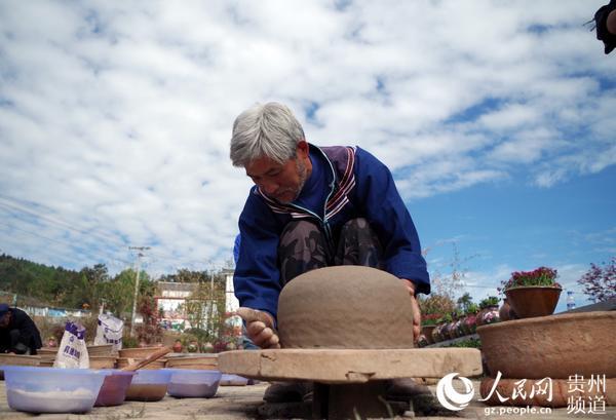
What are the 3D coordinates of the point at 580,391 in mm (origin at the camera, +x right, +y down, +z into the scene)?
(1330, 887, 2514)

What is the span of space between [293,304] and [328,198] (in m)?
0.76

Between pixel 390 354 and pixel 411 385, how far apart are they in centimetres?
84

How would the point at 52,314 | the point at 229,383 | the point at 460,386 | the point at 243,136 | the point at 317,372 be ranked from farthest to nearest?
the point at 52,314, the point at 229,383, the point at 460,386, the point at 243,136, the point at 317,372

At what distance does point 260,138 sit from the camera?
245 cm

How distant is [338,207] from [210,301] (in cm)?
1070

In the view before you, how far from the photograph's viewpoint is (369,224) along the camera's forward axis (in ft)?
8.83

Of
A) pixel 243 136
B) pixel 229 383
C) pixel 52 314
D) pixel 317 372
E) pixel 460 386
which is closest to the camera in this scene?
pixel 317 372

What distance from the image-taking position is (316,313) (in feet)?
6.63

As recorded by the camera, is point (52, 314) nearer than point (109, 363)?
No

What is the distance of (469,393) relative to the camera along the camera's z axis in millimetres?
2178

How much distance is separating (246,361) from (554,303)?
118 inches

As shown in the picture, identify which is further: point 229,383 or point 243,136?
point 229,383

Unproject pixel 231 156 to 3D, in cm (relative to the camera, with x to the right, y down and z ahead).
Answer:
(-38, -26, 255)

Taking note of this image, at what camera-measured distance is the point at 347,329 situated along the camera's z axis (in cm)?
198

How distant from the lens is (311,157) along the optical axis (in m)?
2.81

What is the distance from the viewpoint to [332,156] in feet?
9.21

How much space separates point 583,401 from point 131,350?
12.7 ft

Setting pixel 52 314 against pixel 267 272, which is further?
pixel 52 314

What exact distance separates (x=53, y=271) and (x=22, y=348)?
40842 millimetres

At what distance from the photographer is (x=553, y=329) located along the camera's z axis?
2.59 m

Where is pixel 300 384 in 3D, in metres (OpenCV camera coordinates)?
(-0.04, 0.91, 2.68)

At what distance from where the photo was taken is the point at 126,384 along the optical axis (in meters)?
2.83
